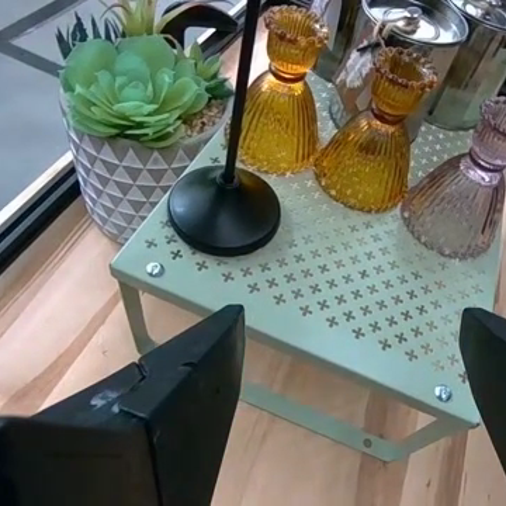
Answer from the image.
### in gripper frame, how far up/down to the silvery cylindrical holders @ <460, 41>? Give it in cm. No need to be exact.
Up 9 cm.

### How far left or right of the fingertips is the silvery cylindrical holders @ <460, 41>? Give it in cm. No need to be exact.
Right 9 cm.

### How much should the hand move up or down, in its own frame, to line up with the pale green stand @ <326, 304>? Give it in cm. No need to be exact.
Down 6 cm.

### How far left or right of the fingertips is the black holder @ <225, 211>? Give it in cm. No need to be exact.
Left 6 cm.

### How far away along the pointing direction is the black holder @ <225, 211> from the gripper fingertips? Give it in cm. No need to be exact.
Roughly 16 cm.

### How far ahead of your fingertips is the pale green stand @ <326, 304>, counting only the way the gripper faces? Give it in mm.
Roughly 143 mm.

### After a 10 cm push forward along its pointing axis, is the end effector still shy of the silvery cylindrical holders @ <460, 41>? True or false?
True.

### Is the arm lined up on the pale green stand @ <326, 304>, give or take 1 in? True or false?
False.

